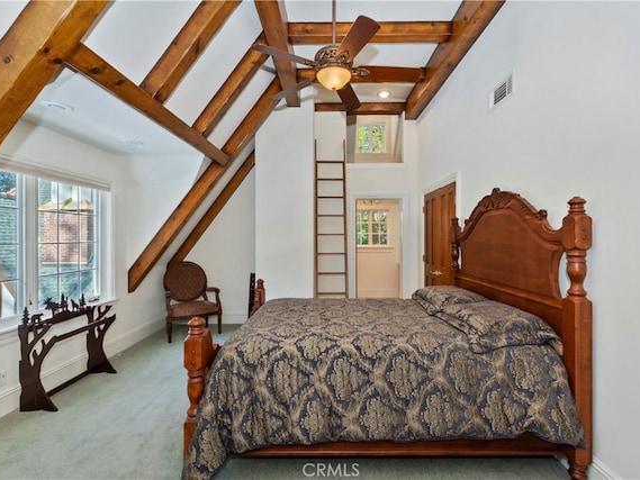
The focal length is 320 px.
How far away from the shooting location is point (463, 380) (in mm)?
1707

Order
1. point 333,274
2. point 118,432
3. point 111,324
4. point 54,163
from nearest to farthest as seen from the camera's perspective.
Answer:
point 118,432 < point 54,163 < point 111,324 < point 333,274

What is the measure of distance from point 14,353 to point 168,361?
50.6 inches

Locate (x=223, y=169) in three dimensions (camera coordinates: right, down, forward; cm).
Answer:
(-116, -85, 396)

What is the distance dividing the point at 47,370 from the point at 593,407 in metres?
4.03

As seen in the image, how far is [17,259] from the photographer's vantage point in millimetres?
2800

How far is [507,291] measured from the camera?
7.39ft

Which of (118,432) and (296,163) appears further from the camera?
(296,163)

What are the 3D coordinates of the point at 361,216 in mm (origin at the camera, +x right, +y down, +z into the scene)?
(923, -515, 7064)

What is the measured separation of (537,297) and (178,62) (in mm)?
2871

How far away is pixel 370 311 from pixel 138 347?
3.08m

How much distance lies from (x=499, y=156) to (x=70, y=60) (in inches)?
114

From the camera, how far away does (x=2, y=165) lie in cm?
257

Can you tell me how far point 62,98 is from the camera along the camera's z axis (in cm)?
231

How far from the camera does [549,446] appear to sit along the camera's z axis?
175 centimetres

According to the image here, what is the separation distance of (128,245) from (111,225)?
347 mm

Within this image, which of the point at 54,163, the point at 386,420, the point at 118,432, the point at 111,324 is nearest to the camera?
the point at 386,420

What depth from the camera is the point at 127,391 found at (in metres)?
2.89

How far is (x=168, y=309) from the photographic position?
14.1 ft

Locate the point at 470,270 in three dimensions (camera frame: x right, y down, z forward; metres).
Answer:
(1.37, 0.27, 2.88)

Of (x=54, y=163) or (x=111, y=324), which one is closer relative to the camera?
(x=54, y=163)

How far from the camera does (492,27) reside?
8.83 feet

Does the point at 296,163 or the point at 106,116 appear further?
the point at 296,163
